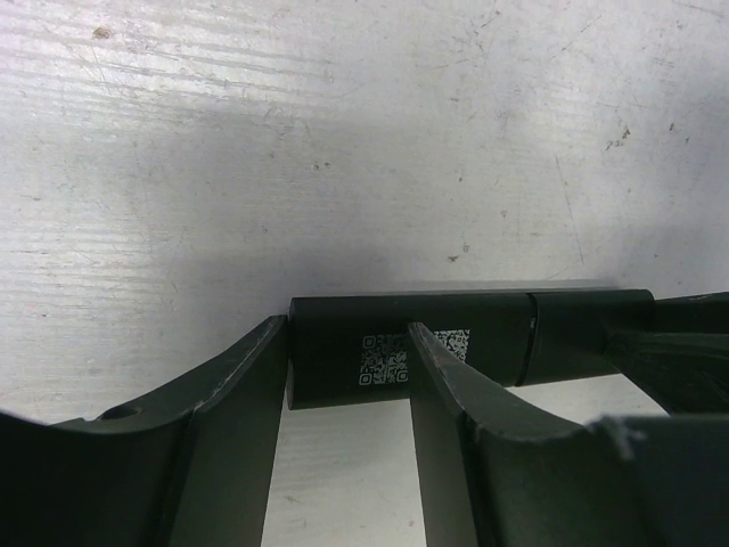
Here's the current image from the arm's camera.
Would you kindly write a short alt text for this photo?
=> A wrist-camera view of black gripper fingers at a dark oblong box on a pale, scuffed surface.
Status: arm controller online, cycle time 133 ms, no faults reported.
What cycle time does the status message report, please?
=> The reported cycle time is 133 ms.
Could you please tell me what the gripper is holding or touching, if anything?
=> The gripper's fingers are at a dark, box-shaped object lying on the surface.
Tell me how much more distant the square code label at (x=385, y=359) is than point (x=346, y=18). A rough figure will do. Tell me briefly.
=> Roughly 2 cm.
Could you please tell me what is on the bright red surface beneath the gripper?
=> The surface is pale grey, not red; a dark box is on it.
